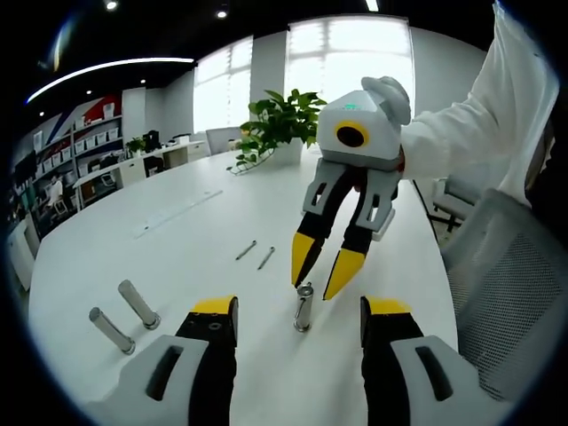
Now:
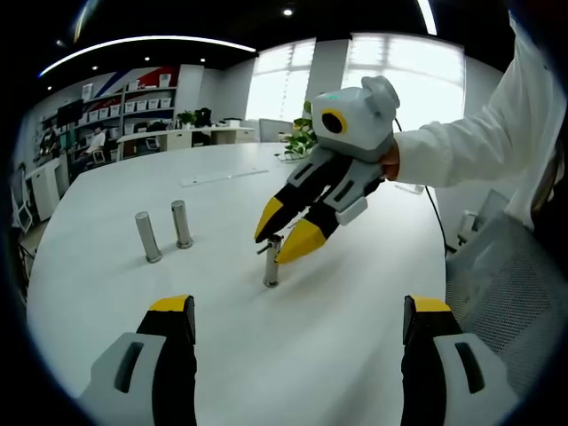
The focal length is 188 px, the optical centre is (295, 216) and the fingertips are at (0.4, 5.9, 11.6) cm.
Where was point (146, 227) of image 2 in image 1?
[104, 324]
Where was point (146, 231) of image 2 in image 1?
[106, 326]
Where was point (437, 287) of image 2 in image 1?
[442, 287]
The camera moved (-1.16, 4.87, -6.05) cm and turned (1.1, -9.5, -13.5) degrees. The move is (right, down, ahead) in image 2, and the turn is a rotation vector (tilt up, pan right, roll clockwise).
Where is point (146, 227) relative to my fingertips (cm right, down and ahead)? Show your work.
In image 1: (104, 324)
Lens distortion: too large to triangulate
Depth by eye ≈ 17.2 cm
Right of the camera ≈ -17.8 cm
Down from the camera ≈ 1.4 cm
Offset = (right, down, depth) − fingertips = (-17.8, 1.4, 17.2) − (0.4, 5.9, 11.6) = (-18.2, -4.5, 5.6) cm
Between the fingers? no
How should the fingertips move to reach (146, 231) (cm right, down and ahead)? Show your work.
In image 1: (106, 326)
Lens distortion: too large to triangulate
Depth by eye ≈ 17.3 cm
Right of the camera ≈ -17.9 cm
Down from the camera ≈ 1.8 cm
Offset = (right, down, depth) − fingertips = (-17.9, 1.8, 17.3) − (0.4, 5.9, 11.6) = (-18.3, -4.1, 5.7) cm
Between the fingers? no
